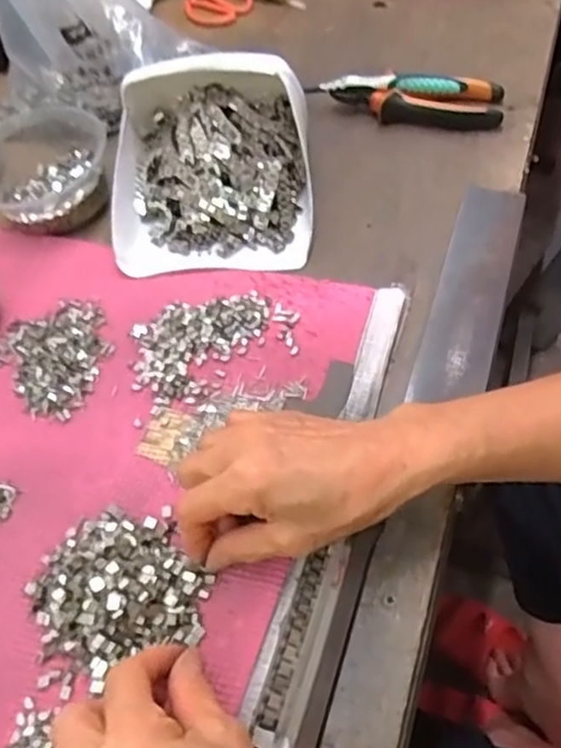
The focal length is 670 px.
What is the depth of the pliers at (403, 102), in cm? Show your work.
Edge pixels: (304, 91), (501, 107)
True span parallel to the image plane ≈ 17.6 cm
Apparent span = √((501 − 304)² + (107 − 91)²) = 198 px
Distance from the camera = focal length × true span / apparent span = 670 × 17.6 / 198 = 59.6 cm
